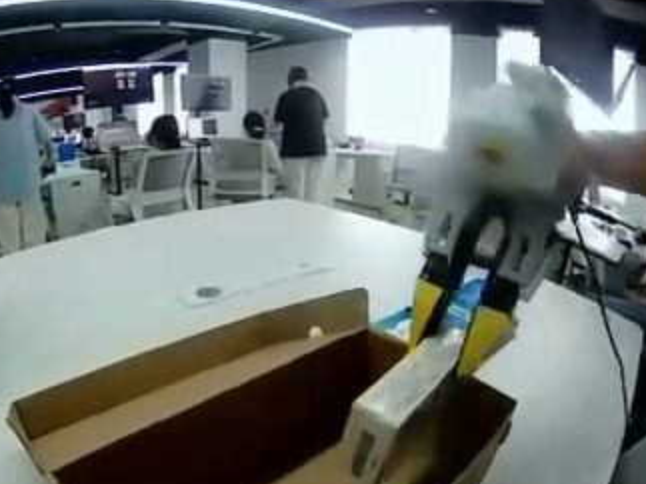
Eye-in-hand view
depth of the spot at pixel (505, 233)
I need it in cm. Answer: 27 cm
depth of the spot at pixel (383, 229)
I need it in cm. Answer: 115 cm
depth of the spot at pixel (143, 185)
I need it in cm. Answer: 248 cm
depth of the spot at pixel (203, 49)
I need it in cm. Answer: 559 cm
depth of the spot at pixel (227, 45)
I need it in cm. Answer: 568 cm
depth of the spot at pixel (35, 195)
I need it in cm. Answer: 231 cm
What is the direct line distance between the spot at pixel (505, 233) and the spot at pixel (203, 49)? I need it in cm. Answer: 630 cm
